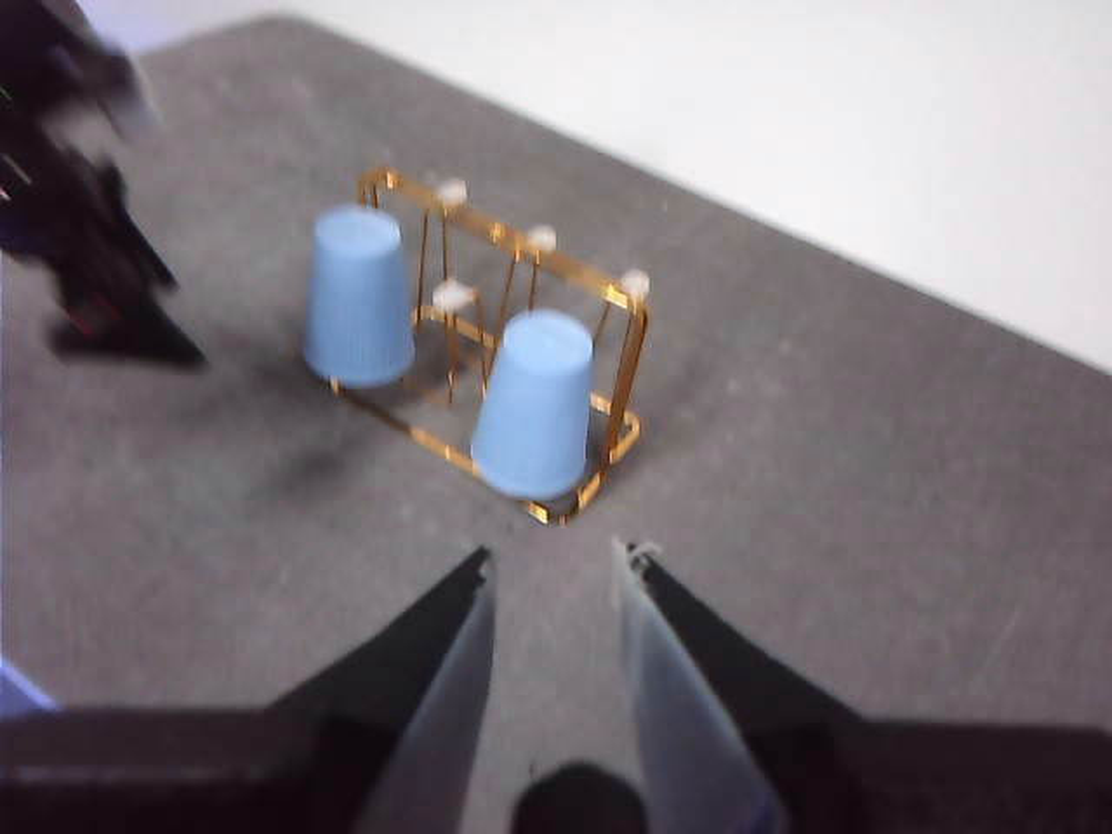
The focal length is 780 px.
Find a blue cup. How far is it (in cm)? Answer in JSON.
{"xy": [357, 329], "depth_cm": 53.1}
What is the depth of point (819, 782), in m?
0.060
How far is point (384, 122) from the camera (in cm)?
90.0
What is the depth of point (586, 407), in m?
0.508
